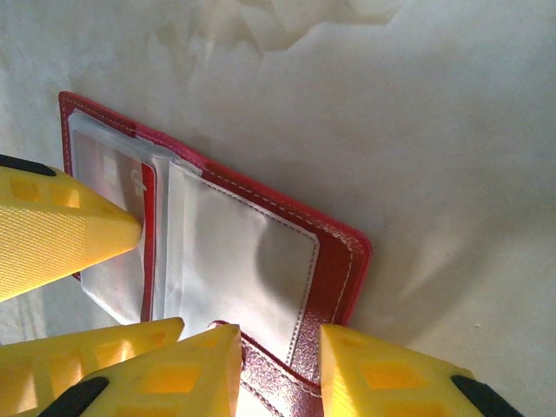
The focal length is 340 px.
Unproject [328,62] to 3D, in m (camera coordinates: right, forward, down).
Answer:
(0.013, 0.084, -0.037)

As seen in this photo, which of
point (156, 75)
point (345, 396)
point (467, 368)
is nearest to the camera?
point (345, 396)

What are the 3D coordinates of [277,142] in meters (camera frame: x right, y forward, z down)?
(0.000, 0.099, -0.020)

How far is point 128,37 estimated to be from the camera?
0.126m

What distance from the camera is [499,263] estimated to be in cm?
7.3

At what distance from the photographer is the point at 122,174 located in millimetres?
135

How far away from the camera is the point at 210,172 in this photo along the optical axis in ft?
0.367

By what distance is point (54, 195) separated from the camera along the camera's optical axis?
12.0 cm

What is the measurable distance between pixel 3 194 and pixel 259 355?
0.313 feet

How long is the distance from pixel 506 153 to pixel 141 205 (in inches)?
4.65

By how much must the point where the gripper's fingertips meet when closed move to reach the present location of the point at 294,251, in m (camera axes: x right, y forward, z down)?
(0.004, 0.005, -0.024)

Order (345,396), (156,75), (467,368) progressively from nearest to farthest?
(345,396) → (467,368) → (156,75)

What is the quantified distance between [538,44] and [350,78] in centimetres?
3.6

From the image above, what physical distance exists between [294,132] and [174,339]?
0.072 metres

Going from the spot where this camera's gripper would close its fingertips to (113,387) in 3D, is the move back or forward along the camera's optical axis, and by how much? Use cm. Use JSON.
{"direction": "back", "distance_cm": 3.2}

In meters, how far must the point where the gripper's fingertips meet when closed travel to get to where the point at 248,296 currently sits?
0.025

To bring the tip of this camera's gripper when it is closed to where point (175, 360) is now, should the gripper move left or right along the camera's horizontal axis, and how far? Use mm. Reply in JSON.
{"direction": "left", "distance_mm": 22}

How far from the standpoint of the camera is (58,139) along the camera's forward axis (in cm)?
18.1

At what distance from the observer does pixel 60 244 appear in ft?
0.385

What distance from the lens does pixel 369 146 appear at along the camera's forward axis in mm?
84

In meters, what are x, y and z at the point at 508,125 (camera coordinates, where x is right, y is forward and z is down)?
(0.045, 0.066, -0.017)

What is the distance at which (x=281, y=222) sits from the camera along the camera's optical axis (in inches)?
3.90

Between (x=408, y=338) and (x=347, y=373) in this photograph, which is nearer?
(x=347, y=373)

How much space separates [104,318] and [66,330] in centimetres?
7.8

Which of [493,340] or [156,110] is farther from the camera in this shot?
[156,110]

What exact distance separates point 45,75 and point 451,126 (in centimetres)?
19.0
